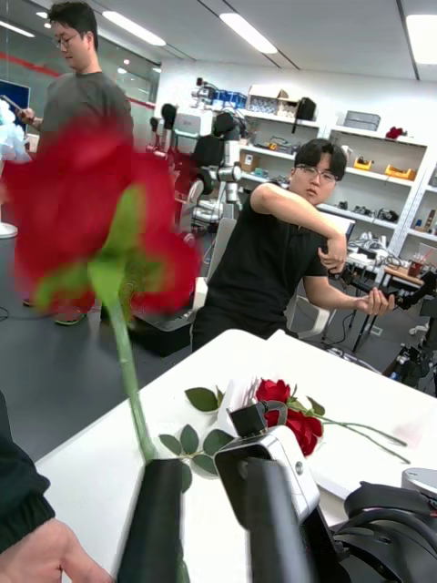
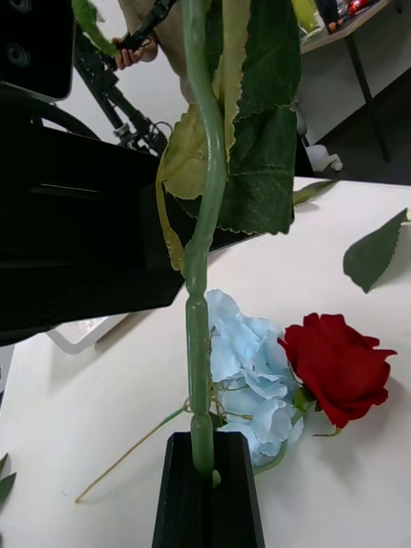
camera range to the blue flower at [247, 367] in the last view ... 0.9 feet
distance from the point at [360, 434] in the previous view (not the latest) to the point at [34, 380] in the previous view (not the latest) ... 5.2 feet
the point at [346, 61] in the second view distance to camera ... 7.7 feet
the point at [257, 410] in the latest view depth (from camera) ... 0.9 feet
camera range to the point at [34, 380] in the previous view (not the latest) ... 5.8 feet
